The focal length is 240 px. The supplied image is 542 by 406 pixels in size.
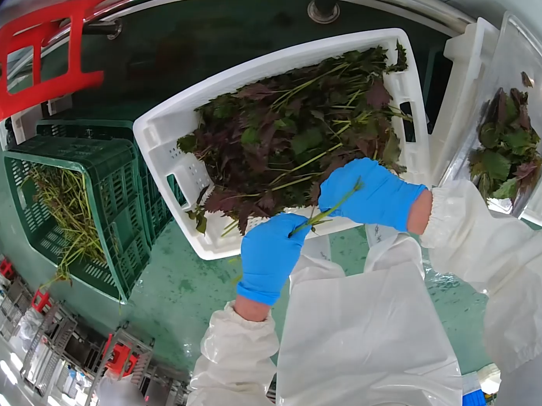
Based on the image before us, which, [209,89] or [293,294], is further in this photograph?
[293,294]

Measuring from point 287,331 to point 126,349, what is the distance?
103.60 inches

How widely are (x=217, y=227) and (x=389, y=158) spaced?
1.536ft

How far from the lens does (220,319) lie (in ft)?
0.917

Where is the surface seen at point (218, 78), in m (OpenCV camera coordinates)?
(-0.107, -0.234, 0.402)

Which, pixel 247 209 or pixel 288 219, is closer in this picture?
pixel 288 219

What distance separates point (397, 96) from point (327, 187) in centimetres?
25.8

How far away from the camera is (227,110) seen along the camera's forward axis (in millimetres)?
615

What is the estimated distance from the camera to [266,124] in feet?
1.725

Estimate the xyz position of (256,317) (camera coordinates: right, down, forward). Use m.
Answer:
(-0.021, 0.141, 0.271)

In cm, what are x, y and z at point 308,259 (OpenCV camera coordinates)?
(10.4, 16.1, 66.0)

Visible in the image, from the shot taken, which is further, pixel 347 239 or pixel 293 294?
pixel 347 239

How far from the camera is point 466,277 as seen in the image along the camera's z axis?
193mm

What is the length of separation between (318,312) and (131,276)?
1.687 feet

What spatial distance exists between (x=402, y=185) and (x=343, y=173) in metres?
0.080

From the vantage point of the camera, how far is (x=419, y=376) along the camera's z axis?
28.3cm

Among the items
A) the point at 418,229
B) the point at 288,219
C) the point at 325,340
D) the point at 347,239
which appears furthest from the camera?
the point at 347,239

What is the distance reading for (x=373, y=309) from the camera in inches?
17.42

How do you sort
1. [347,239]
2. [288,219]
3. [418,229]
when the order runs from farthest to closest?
[347,239]
[288,219]
[418,229]

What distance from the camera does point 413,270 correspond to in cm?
48.8

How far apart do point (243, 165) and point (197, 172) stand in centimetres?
12.6

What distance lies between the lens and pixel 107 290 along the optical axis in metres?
0.599

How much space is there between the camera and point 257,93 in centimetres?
50.7
